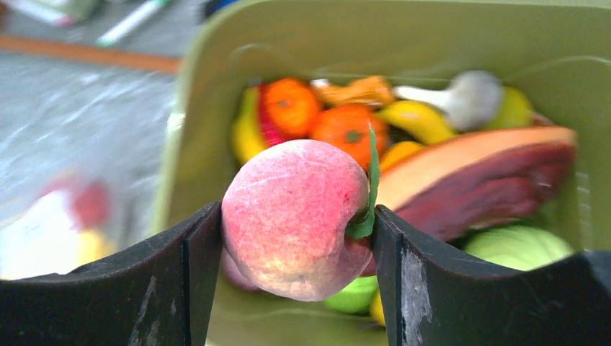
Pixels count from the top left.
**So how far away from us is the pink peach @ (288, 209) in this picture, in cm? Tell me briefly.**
The depth of the pink peach @ (288, 209) is 11.3 centimeters.

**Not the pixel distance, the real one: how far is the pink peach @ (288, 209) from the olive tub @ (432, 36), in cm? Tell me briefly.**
The olive tub @ (432, 36) lies at a distance from the pink peach @ (288, 209) of about 24.1 centimeters.

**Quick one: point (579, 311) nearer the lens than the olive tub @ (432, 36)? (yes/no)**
Yes

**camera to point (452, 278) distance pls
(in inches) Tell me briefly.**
Along the camera's viewing axis, point (452, 278) is 2.3 inches out.

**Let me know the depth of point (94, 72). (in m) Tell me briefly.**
In camera coordinates, point (94, 72) has a depth of 0.442 meters.

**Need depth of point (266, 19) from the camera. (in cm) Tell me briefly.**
Along the camera's viewing axis, point (266, 19) is 26.5 centimeters out.

